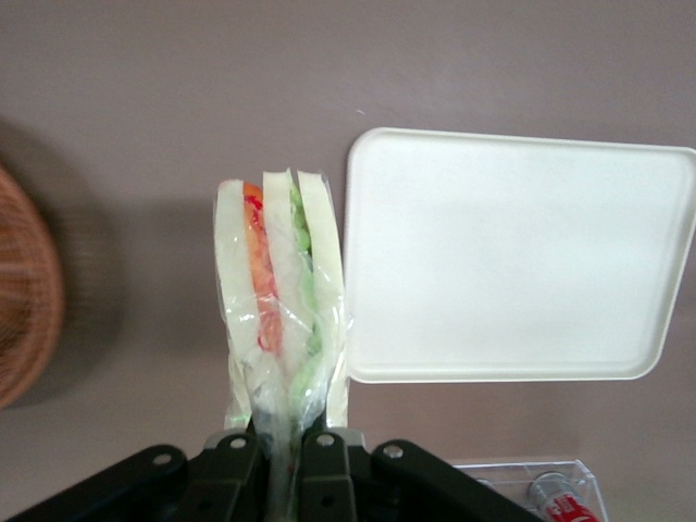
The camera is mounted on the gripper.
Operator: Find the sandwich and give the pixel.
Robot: (281, 294)
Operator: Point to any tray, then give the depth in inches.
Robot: (510, 257), 18 in
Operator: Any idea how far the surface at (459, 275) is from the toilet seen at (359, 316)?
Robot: Toilet not visible
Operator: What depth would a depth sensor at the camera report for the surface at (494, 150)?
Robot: Approximately 17 in
